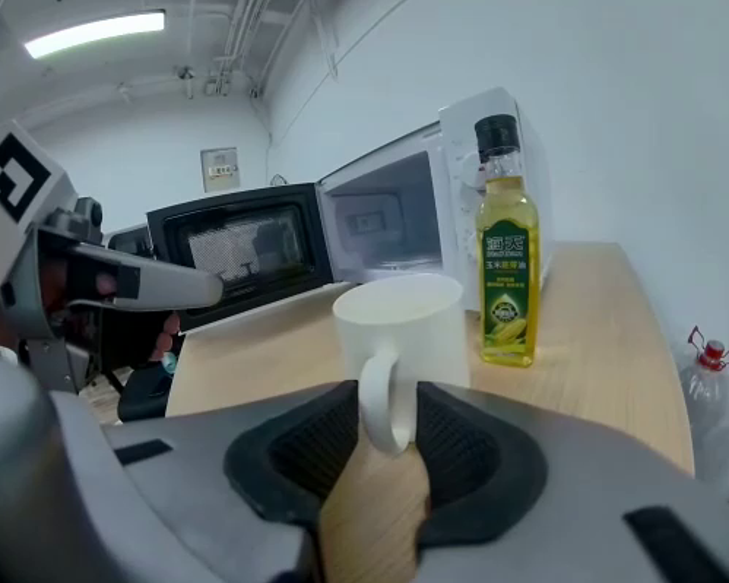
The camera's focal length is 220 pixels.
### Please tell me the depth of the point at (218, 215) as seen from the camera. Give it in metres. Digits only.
0.378

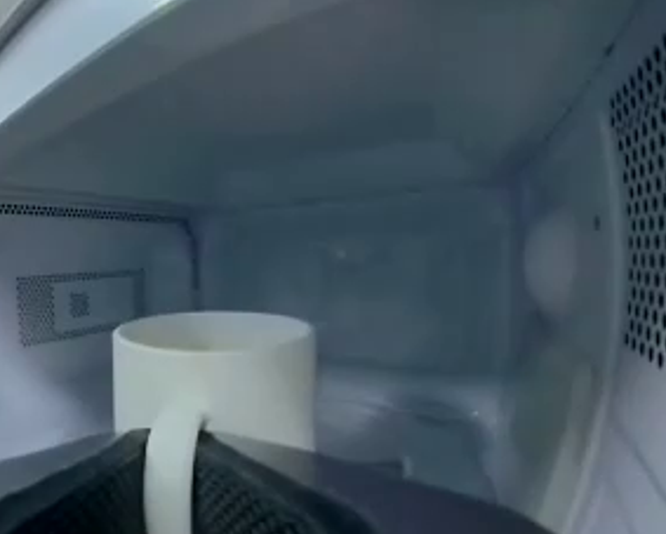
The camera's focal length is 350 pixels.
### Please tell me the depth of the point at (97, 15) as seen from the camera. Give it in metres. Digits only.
0.051

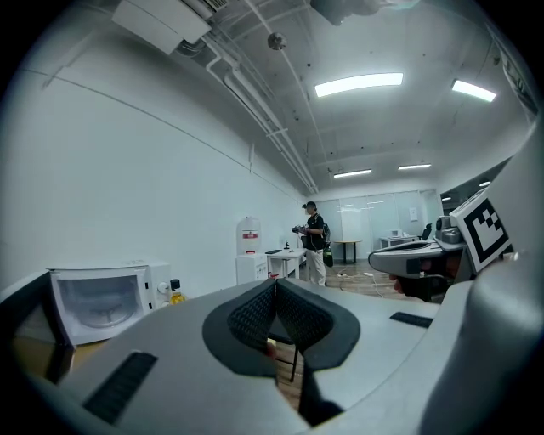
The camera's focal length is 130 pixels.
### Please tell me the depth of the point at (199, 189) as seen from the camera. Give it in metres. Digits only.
1.194

